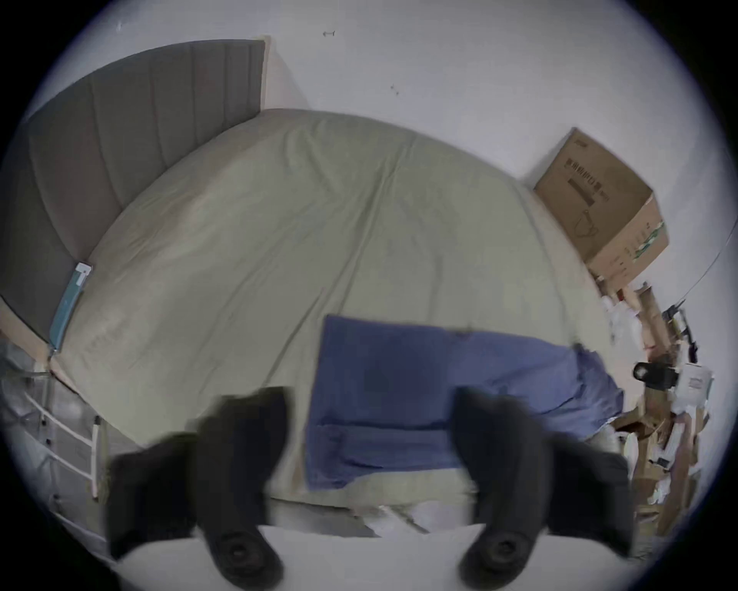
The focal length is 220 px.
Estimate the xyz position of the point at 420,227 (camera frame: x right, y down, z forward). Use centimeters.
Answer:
(9.1, -12.2, 36.9)

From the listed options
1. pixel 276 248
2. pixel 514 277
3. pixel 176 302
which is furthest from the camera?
pixel 514 277

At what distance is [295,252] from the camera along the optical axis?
275 millimetres

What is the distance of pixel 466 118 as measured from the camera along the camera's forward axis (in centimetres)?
72.3

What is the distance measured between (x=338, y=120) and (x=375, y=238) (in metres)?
0.70

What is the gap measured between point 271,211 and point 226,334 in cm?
20.6

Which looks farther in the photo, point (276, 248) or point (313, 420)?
point (276, 248)

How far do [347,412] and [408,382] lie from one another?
7.2 cm

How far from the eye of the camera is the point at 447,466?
179mm

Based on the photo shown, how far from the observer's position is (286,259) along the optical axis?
0.27 metres

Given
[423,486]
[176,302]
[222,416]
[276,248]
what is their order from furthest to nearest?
[276,248]
[176,302]
[423,486]
[222,416]

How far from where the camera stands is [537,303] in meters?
0.36

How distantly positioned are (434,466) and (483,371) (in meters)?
0.13

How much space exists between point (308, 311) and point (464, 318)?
8.16 inches

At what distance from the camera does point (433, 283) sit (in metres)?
0.31

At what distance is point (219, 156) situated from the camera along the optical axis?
1.252 feet

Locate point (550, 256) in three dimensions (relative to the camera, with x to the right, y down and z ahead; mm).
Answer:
(536, -117, 495)

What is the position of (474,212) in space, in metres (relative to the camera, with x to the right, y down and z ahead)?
(0.254, -0.204, 0.467)

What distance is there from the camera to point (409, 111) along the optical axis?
73.8 centimetres

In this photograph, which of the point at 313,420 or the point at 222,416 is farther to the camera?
the point at 313,420

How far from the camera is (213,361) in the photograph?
0.593 feet

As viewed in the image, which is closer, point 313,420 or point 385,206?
point 313,420

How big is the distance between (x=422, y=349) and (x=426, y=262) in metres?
0.14
